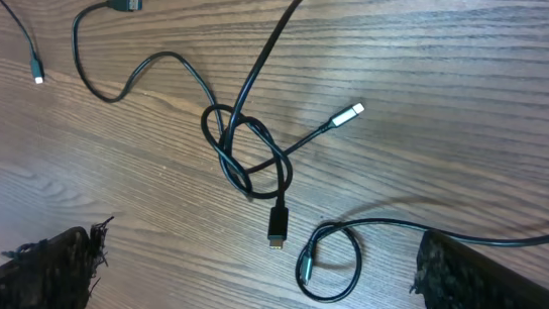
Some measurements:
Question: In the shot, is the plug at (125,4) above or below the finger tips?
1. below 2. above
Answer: 2

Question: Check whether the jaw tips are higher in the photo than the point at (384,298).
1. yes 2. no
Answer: 1

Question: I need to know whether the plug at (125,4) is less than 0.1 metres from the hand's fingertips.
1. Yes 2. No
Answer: 2

